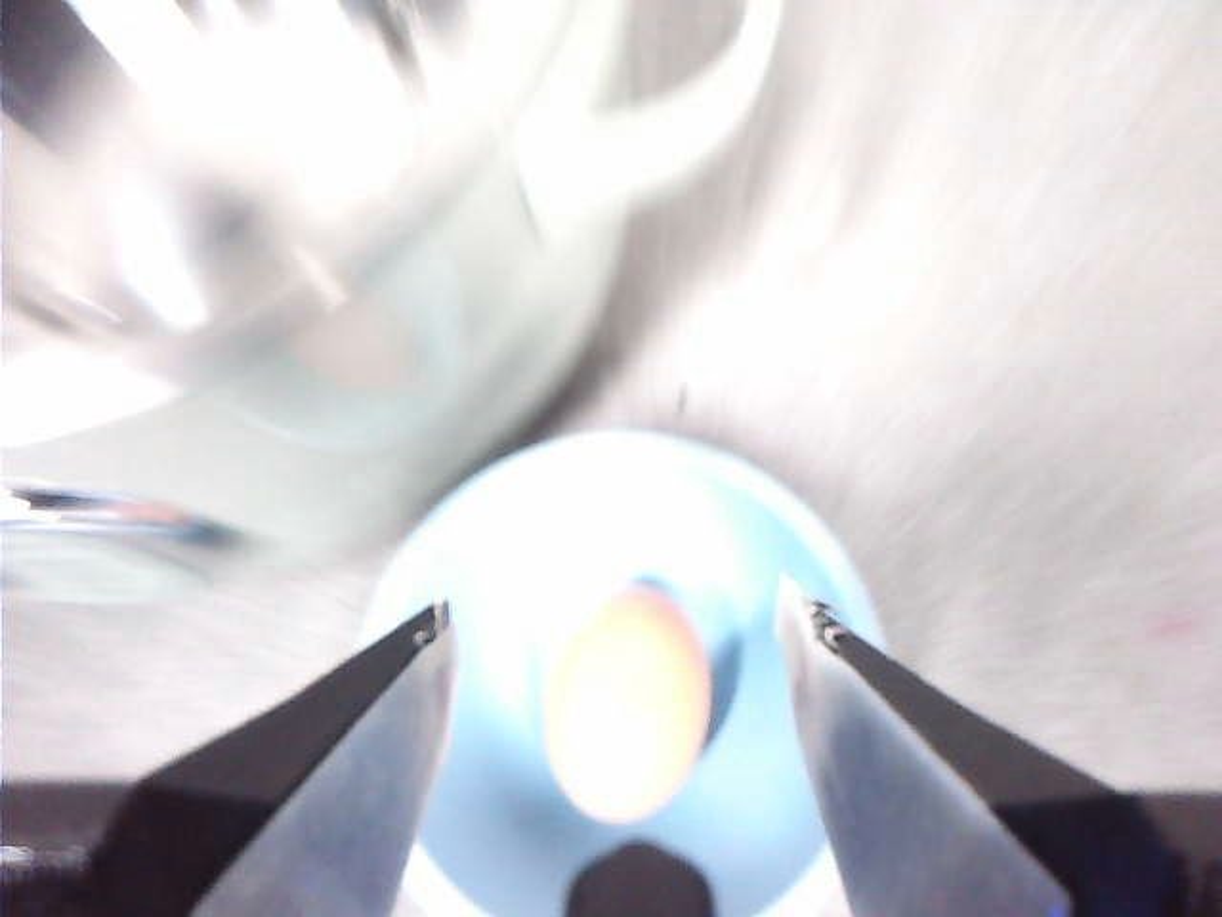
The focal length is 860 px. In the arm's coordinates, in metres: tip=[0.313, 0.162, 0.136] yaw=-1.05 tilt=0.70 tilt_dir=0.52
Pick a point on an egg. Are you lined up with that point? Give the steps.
Egg: pixel (631, 703)
Spot straight below the gripper: (620, 668)
Gap right in the image ≈ 0.003 m
Gap up in the image ≈ -0.009 m
Image right, in the arm's axes = (cos(yaw), sin(yaw)) = (cos(-1.05), sin(-1.05)) = (0.498, -0.867)
Image up, in the arm's axes = (-sin(yaw), cos(yaw)) = (0.867, 0.498)
Move = gap right × image right + gap up × image up = 0.003 × (0.498, -0.867) + (-0.009) × (0.867, 0.498) = (-0.006, -0.007) m
Goal = tip + move = (0.313, 0.162) + (-0.006, -0.007) = (0.307, 0.155) m
Distance to move = √((-0.006)² + (-0.007)²) = 0.009 m
Lined up (within 0.02 m)? 0.009 < 0.02, so yes
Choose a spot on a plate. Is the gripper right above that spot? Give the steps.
Plate: pixel (478, 554)
Spot straight below the gripper: (620, 668)
Gap right in the image ≈ -0.037 m
Gap up in the image ≈ 0.028 m
Image right, in the arm's axes = (cos(yaw), sin(yaw)) = (cos(-1.05), sin(-1.05)) = (0.498, -0.867)
Image up, in the arm's axes = (-sin(yaw), cos(yaw)) = (0.867, 0.498)
Move = gap right × image right + gap up × image up = -0.037 × (0.498, -0.867) + 0.028 × (0.867, 0.498) = (0.006, 0.046) m
Goal = tip + move = (0.313, 0.162) + (0.006, 0.046) = (0.319, 0.208) m
Distance to move = √(0.006² + 0.046²) = 0.046 m
Lined up (within 0.02 m)? 0.046 ≥ 0.02, so no
